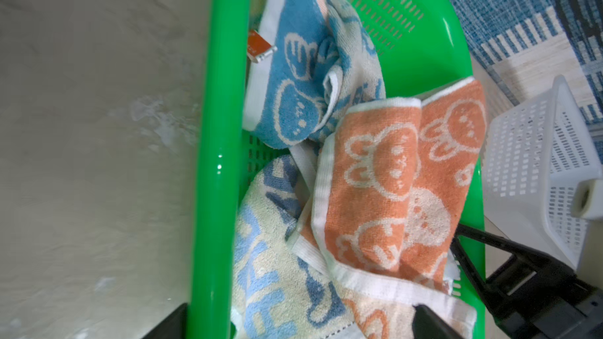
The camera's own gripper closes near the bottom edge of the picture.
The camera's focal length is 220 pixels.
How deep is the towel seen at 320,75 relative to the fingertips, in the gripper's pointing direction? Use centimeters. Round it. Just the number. 14
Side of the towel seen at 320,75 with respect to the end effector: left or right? right
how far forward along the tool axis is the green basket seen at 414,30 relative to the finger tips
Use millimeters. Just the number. 208
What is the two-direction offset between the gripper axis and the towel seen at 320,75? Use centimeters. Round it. 1 to the right, 9 up
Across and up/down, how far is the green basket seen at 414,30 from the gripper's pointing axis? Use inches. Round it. 5 to the right, 5 up
